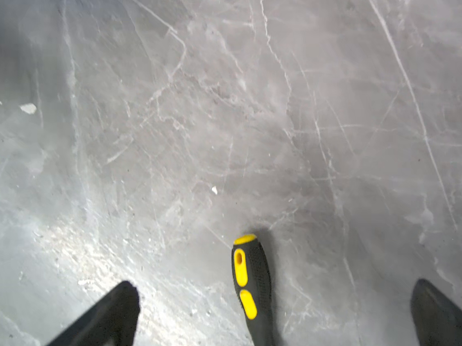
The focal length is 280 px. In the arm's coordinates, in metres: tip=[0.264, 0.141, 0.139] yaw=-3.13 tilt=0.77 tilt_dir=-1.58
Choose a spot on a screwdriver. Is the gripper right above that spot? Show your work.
Screwdriver: at (252, 295)
Spot straight below the gripper: (264, 259)
Offset right in the image ≈ -0.008 m
Offset up in the image ≈ -0.020 m
Image right, in the arm's axes = (cos(yaw), sin(yaw)) = (cos(-3.13), sin(-3.13)) = (-1.000, -0.012)
Image up, in the arm's axes = (-sin(yaw), cos(yaw)) = (0.012, -1.000)
Move = offset right * image right + offset up * image up = -0.008 * (-1.000, -0.012) + (-0.020) * (0.012, -1.000) = (0.008, 0.020) m
Target = tip + move = (0.264, 0.141) + (0.008, 0.020) = (0.272, 0.161) m
Distance to move = sqrt(0.008^2 + 0.020^2) = 0.022 m
Lined up (within 0.02 m)? 0.022 >= 0.02, so no
